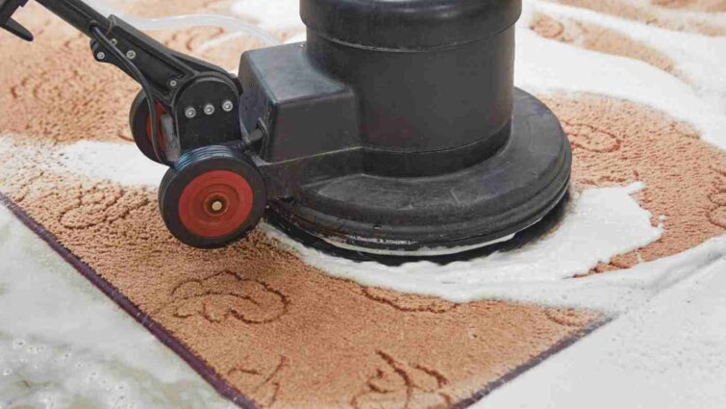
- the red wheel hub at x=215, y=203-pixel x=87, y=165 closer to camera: the red wheel hub at x=215, y=203
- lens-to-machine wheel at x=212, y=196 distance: 2.00 m
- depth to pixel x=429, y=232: 2.00 m
